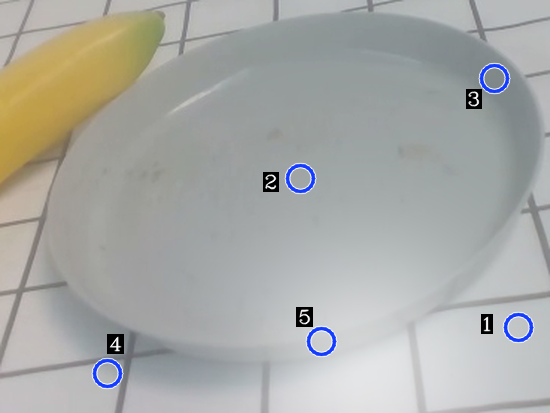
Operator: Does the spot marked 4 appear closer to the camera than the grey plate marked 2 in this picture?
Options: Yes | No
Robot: Yes
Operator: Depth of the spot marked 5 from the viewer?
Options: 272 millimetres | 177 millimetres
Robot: 272 millimetres
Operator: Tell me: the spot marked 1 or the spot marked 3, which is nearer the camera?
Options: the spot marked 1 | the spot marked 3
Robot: the spot marked 1
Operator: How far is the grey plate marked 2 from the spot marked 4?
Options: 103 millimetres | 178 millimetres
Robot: 103 millimetres
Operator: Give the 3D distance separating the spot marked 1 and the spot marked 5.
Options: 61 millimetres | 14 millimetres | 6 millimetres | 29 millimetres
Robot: 61 millimetres
